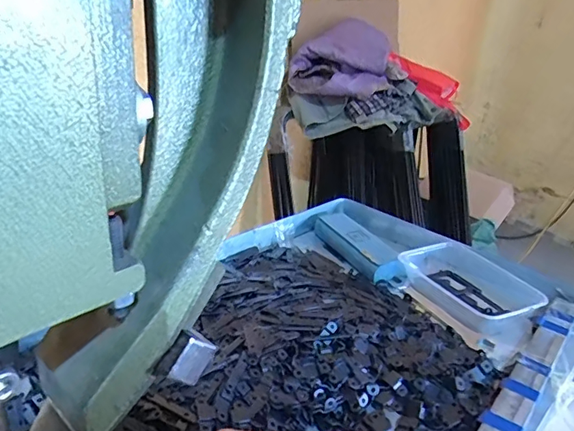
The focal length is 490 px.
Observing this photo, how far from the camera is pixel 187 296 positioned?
0.213 m

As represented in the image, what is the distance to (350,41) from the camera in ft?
4.720

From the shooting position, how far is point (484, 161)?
268.8 centimetres

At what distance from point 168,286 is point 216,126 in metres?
0.074

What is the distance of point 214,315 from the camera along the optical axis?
0.542 metres

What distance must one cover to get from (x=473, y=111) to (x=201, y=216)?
2.704 m

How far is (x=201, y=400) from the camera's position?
1.337ft

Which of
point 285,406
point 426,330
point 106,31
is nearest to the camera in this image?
point 106,31

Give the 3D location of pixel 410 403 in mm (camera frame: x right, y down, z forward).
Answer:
(112, 171, 446)

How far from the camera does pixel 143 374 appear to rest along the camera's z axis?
213 mm

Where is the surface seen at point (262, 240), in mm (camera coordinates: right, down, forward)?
(-36, 36, 698)

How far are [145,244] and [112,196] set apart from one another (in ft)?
0.176

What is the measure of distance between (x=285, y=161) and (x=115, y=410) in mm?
1348

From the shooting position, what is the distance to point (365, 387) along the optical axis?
17.67 inches

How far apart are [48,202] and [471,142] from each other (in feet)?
9.016

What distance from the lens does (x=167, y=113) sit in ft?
0.694

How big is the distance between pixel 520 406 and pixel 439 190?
144.9 cm

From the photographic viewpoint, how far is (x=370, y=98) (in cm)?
146.2

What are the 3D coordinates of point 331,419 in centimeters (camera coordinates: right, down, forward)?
(3.8, 17.6, 42.4)

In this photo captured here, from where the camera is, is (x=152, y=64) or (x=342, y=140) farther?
(x=342, y=140)

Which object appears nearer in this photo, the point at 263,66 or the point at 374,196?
the point at 263,66

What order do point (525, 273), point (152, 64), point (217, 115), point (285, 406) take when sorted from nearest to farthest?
point (152, 64), point (217, 115), point (285, 406), point (525, 273)
